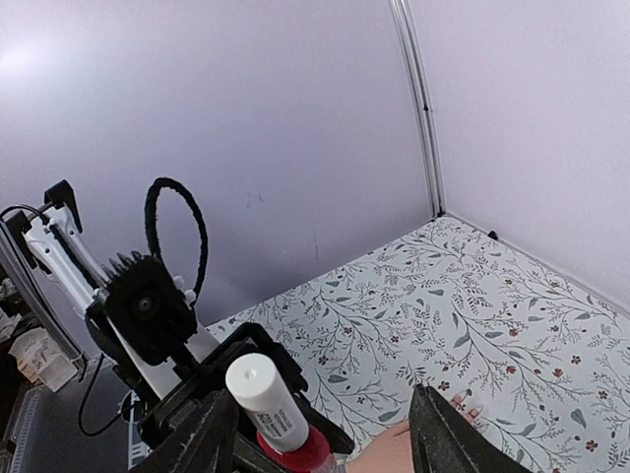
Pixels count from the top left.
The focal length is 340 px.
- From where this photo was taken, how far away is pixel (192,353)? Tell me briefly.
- Looks like 18.6 cm.
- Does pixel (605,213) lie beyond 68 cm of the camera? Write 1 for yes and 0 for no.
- 0
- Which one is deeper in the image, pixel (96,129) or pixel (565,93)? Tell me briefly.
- The farther one is pixel (96,129).
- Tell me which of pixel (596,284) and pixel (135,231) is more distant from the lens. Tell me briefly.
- Pixel (135,231) is the farther one.
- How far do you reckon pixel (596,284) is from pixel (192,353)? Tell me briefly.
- Around 65.3 cm, point to point.
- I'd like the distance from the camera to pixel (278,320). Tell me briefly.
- It's roughly 66.5 cm from the lens.
